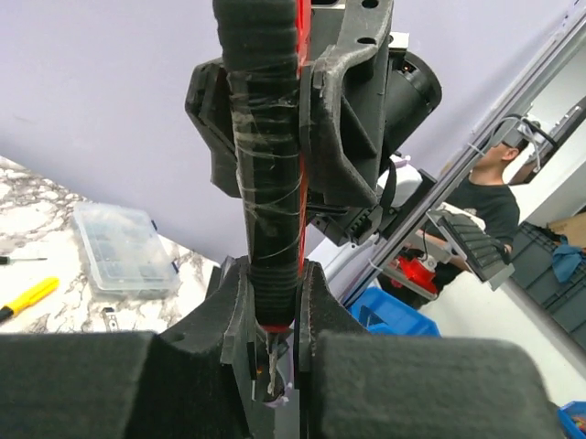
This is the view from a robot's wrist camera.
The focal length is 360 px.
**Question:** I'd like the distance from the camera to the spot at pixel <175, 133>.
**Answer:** Roughly 709 mm.

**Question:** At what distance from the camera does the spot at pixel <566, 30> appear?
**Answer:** 607 mm, roughly.

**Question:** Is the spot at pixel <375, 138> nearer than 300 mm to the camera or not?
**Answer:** yes

